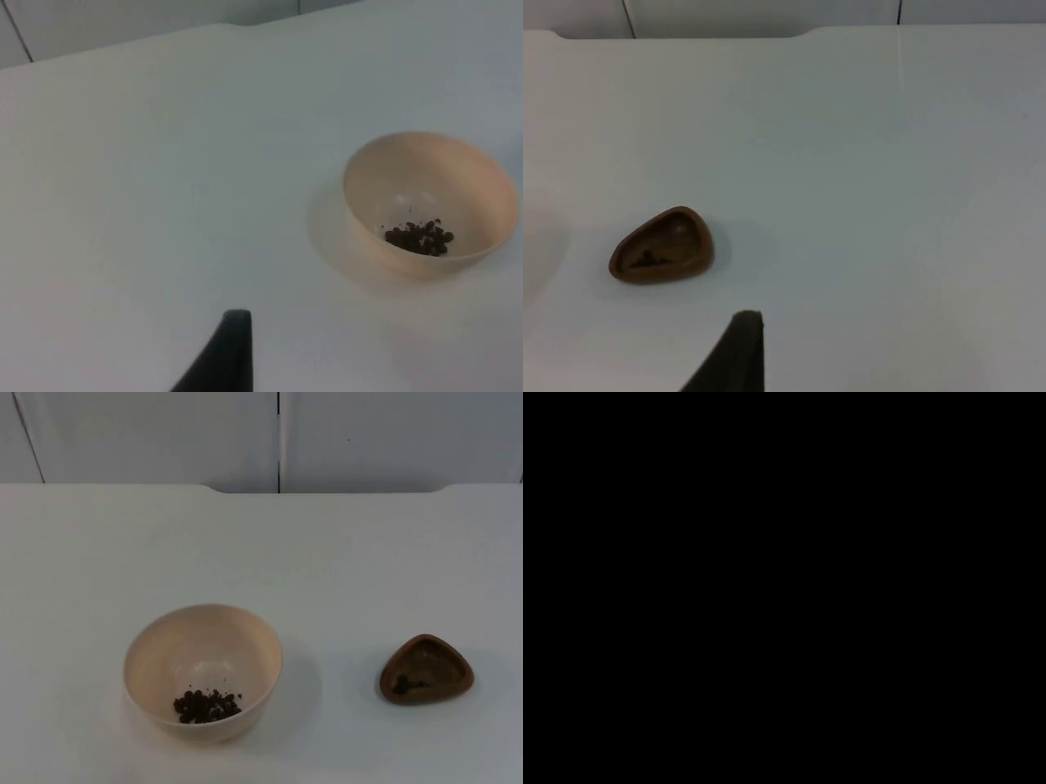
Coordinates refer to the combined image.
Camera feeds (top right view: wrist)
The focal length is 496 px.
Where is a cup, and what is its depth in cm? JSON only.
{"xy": [662, 245], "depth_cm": 47.7}
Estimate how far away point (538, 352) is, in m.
0.422
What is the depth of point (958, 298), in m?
0.428
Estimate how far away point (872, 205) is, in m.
0.501
